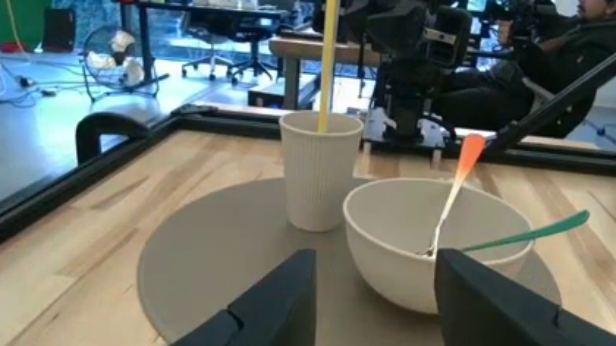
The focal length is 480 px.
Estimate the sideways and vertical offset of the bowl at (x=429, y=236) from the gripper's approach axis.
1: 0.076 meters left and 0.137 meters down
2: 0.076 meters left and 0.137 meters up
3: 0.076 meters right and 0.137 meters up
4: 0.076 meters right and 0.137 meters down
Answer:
4
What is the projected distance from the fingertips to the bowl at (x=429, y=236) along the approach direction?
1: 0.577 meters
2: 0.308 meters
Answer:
2
